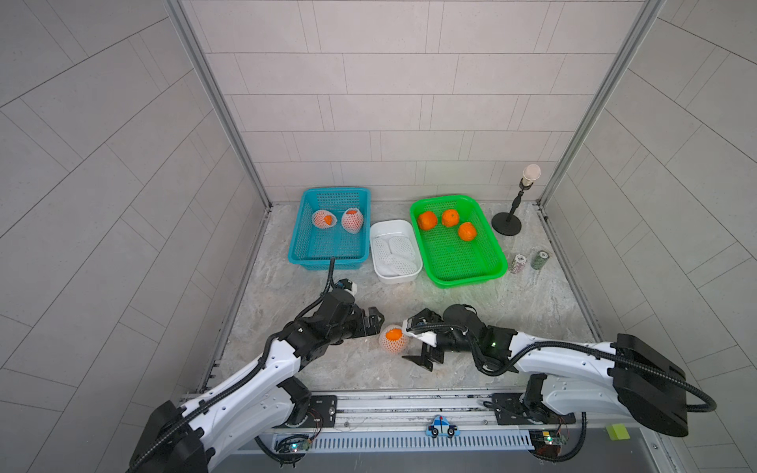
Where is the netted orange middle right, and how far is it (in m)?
(450, 217), 1.096 m
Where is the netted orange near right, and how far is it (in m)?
(427, 220), 1.081 m
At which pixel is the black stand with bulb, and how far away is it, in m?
(508, 224), 1.134 m
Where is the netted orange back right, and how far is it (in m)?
(352, 219), 1.065 m
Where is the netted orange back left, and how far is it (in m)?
(324, 216), 1.076 m
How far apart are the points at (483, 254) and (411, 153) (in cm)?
45.4
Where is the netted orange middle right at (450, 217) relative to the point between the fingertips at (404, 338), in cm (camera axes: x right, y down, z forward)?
18.6, -32.8, 33.0
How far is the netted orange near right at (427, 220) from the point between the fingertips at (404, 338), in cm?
45.8
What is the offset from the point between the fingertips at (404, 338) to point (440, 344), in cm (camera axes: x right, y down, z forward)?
8.3, -1.8, -8.2
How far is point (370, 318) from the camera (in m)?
0.717
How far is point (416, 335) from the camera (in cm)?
66.7
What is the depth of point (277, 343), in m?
0.546
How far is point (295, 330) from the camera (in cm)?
57.7
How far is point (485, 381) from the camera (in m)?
0.792
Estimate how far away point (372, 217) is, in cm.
118.5
